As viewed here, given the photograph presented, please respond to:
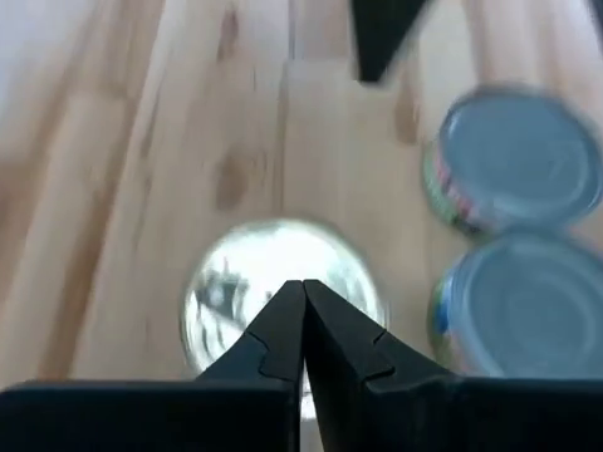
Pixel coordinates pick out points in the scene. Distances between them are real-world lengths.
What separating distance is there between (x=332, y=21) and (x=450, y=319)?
215 millimetres

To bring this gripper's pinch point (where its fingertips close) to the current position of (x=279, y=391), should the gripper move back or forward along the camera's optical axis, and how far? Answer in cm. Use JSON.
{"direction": "back", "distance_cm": 7.5}

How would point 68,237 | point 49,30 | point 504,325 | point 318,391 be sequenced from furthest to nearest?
point 49,30, point 68,237, point 504,325, point 318,391

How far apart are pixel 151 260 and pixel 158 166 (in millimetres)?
57

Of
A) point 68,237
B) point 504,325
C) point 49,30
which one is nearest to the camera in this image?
point 504,325

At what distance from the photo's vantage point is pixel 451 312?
180 millimetres

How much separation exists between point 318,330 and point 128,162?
0.609ft

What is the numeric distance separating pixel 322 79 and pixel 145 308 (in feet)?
0.58

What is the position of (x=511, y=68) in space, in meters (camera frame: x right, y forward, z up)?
(0.139, 0.282, 0.105)

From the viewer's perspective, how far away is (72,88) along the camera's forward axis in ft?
0.80

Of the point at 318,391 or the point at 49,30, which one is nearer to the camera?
the point at 318,391

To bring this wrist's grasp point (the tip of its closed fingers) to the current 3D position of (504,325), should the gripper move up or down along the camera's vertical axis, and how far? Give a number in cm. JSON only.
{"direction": "down", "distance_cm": 2.1}

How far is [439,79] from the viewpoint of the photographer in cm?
27.2

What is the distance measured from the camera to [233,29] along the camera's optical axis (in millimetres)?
275

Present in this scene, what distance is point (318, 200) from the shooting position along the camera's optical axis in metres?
0.23

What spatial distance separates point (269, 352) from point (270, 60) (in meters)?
0.24

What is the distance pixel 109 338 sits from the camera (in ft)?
0.61

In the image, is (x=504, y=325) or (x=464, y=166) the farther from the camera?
(x=464, y=166)

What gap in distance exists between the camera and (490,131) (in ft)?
0.71

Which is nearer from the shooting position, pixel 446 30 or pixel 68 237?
pixel 68 237

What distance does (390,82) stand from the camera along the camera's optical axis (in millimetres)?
268

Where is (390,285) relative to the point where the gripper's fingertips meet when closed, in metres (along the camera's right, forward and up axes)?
(0.043, 0.102, -0.010)

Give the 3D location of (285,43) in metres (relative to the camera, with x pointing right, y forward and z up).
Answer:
(-0.011, 0.274, 0.123)

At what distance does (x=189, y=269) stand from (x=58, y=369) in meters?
0.08

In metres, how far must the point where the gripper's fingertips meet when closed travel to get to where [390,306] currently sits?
0.11

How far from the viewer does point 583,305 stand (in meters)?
0.18

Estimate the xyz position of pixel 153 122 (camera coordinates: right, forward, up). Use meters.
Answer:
(-0.089, 0.239, 0.062)
